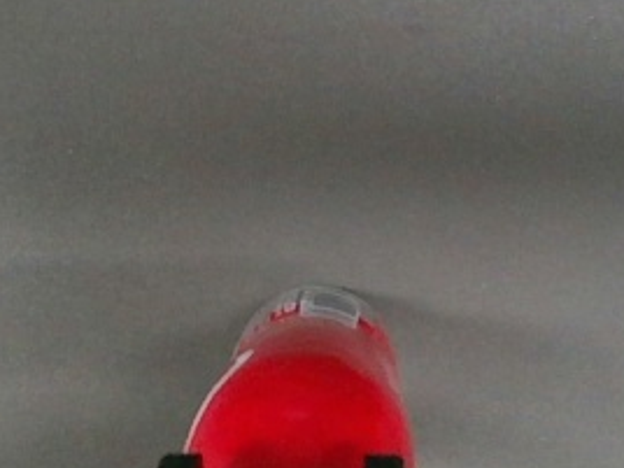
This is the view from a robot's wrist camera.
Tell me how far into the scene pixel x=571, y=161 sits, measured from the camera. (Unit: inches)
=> 11.6 in.
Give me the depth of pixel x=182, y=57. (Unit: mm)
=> 295 mm.
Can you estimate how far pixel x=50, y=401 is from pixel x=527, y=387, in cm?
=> 16.0 cm.
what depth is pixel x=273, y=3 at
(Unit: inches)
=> 11.6 in.
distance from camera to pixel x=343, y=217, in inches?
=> 11.7 in.
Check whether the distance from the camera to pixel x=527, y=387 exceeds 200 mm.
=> Yes.
